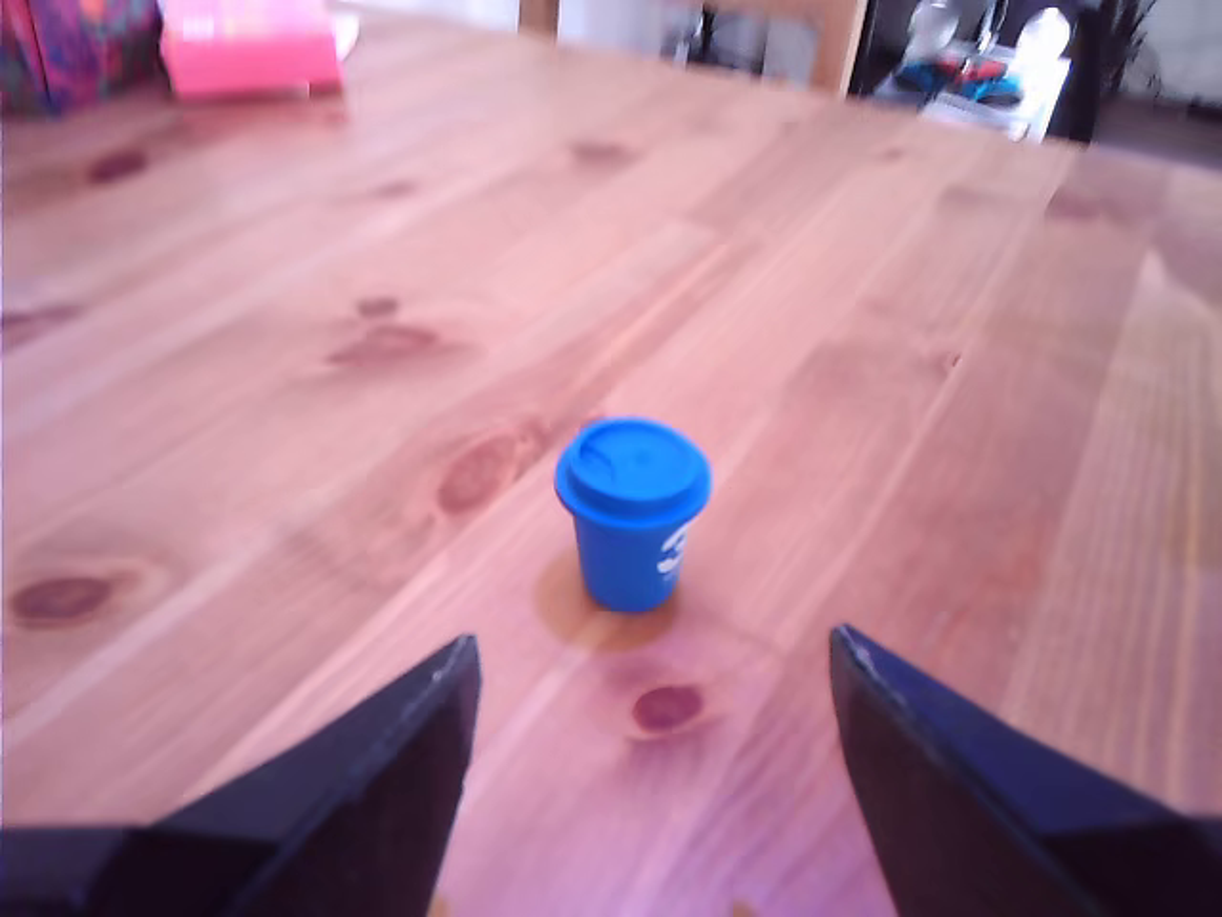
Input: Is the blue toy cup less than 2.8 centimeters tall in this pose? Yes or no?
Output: No.
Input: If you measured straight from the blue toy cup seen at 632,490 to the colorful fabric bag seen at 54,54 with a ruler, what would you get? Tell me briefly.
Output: Approximately 44.8 centimeters.
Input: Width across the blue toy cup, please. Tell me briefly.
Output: 3.2 centimeters wide.
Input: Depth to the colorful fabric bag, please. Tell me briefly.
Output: About 44.6 centimeters.
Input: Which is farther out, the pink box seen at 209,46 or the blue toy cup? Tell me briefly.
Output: the pink box
